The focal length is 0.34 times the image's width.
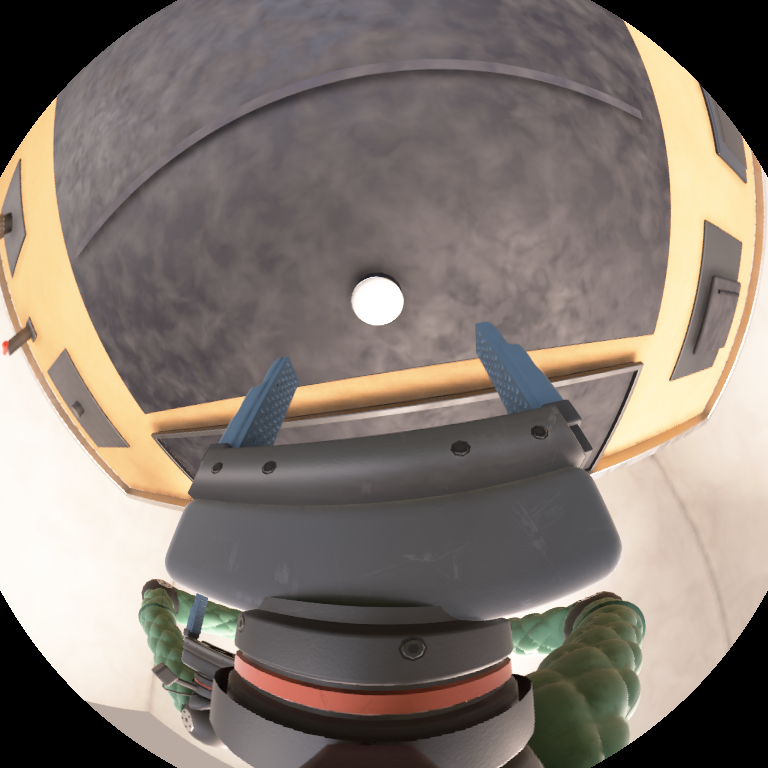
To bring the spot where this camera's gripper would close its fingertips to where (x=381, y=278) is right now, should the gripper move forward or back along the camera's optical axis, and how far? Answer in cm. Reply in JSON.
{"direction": "forward", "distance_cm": 8.5}

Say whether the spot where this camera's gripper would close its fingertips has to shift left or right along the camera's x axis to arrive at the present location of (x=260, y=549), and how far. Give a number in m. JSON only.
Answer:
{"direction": "left", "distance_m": 0.025}

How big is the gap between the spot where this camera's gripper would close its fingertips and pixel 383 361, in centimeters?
16.4

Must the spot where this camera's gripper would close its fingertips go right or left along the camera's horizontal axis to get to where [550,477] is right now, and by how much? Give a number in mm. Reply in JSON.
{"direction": "right", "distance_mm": 37}

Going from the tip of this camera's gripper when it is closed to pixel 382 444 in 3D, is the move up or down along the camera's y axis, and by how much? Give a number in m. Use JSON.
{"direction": "down", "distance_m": 0.033}

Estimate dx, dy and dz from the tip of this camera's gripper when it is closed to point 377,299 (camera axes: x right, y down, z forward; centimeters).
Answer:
(-0.5, -6.5, 9.8)

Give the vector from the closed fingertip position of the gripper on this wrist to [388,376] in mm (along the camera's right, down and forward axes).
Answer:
(7, 8, 188)

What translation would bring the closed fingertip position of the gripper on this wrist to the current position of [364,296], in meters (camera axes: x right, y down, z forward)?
(-0.018, -0.068, 0.096)

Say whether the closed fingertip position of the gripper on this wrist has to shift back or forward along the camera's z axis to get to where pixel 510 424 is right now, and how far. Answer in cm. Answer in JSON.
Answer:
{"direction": "back", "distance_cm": 9.1}

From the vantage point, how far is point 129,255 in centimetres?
20.7

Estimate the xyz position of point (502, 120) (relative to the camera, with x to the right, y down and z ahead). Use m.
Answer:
(0.117, -0.260, 0.145)

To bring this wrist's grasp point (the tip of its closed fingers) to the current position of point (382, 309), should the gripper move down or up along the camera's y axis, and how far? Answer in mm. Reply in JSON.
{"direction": "up", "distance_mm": 57}

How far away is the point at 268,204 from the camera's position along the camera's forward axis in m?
0.20

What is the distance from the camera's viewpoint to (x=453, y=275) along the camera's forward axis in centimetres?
25.2

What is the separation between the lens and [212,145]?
0.497 feet

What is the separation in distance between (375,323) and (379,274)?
0.05m

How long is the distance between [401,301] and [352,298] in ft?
0.16

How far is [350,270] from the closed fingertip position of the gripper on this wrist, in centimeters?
14.3

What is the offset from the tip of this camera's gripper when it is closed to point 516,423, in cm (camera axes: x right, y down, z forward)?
(3.5, 2.8, -9.1)
